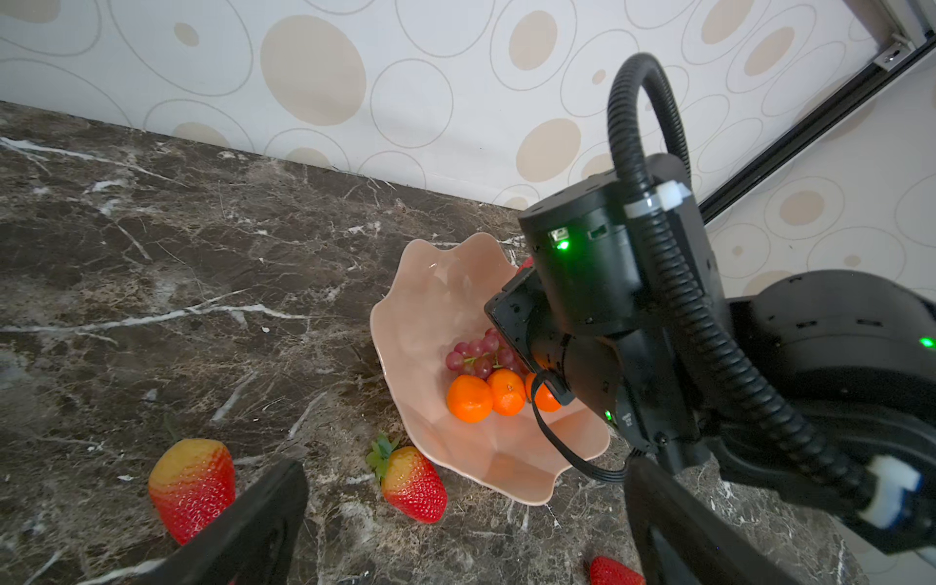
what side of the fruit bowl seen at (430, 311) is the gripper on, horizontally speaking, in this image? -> Right
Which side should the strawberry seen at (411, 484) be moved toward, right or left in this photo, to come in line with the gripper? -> Right
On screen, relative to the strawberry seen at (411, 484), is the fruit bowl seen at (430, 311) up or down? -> Up
